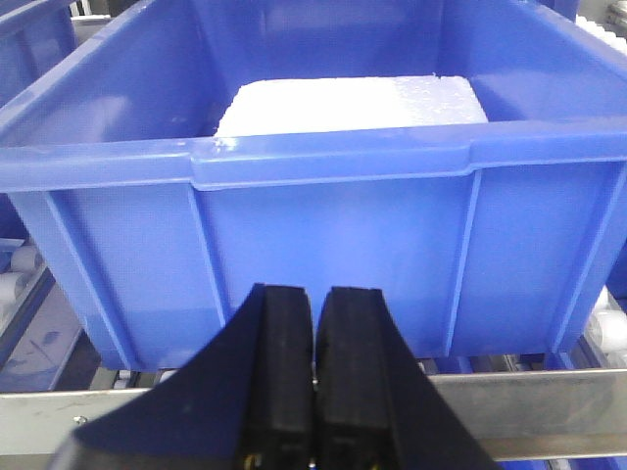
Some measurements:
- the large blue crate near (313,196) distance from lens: 24 centimeters
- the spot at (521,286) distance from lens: 28 centimeters
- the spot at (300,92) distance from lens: 51 centimeters
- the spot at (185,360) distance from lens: 33 centimeters
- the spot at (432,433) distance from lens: 7 centimeters
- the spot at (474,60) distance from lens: 50 centimeters
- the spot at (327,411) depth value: 8 centimeters
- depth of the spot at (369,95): 49 centimeters
